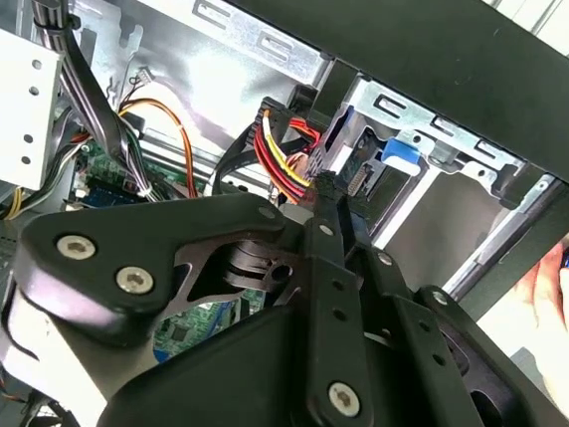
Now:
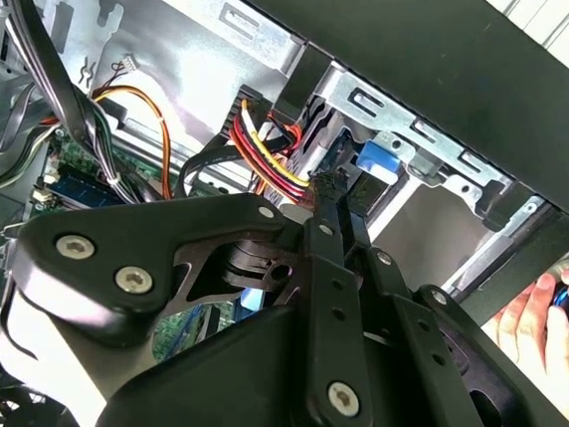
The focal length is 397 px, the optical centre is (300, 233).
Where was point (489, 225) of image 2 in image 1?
[505, 204]
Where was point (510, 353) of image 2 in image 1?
[528, 321]
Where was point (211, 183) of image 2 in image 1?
[230, 182]
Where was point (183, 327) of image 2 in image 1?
[214, 321]
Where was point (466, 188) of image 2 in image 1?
[482, 172]
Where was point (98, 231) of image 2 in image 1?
on the gripper
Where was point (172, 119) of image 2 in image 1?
[190, 126]
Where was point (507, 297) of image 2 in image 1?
[525, 267]
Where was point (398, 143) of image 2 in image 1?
[418, 138]
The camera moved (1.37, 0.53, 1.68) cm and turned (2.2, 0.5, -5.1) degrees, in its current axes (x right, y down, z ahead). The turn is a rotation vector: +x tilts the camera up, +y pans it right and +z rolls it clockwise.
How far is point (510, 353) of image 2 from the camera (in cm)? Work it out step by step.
Match in image 1: (528, 321)
Lens distortion: small
Corrected for the turn = (528, 321) rotated by (-2.2, -0.5, 5.1) degrees = (516, 357)
Parallax in x = 516 - 510 = 6 px, too small to triangulate
Depth ≈ 39.9 cm
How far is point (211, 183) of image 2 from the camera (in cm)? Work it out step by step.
Match in image 1: (230, 182)
Lens distortion: small
Corrected for the turn = (230, 182) rotated by (-2.2, -0.5, 5.1) degrees = (231, 191)
Parallax in x = 231 - 211 = 20 px
Pixels from centre = 231 - 300 = -69 px
Depth = (focal length × move right - pixels from centre × move ahead) / parallax = (397 × 1.37 - (-69) × 1.68) / 20 = (543.89 - (-115.92)) / 20 = 659.81 / 20 = 33.0 cm
